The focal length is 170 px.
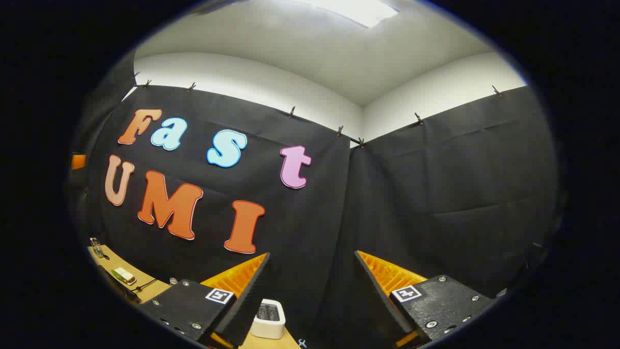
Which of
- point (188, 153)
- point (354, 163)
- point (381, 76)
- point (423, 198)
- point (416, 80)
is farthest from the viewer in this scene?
point (381, 76)

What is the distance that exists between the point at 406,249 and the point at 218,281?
2.343 feet

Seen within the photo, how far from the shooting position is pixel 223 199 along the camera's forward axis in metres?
0.67

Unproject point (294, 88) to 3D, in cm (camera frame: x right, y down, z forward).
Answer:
(-24.5, -156.7, 228.3)

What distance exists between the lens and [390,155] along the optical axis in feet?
2.86

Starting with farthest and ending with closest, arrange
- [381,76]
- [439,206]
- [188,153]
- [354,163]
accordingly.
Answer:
1. [381,76]
2. [354,163]
3. [188,153]
4. [439,206]

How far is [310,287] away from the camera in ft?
2.29

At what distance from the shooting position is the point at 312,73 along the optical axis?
233.6 cm

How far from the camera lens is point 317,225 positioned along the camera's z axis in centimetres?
83.0

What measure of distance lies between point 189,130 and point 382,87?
9.147 feet

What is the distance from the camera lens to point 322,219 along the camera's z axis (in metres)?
0.85

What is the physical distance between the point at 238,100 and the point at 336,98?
2.13 metres

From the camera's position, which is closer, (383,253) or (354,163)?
(383,253)

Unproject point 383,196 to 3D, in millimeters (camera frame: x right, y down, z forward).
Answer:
(388, 127, 794)

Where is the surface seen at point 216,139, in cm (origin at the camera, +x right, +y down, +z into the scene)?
(-48.8, -21.4, 74.5)

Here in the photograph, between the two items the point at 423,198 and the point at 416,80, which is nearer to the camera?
the point at 423,198

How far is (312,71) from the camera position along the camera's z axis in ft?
7.47

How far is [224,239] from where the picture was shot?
62.9 cm

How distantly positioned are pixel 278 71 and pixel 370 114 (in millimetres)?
1781

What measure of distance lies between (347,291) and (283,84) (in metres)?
2.86

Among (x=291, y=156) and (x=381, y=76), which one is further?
(x=381, y=76)

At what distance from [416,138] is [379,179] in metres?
0.34

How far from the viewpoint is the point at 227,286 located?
0.252 feet
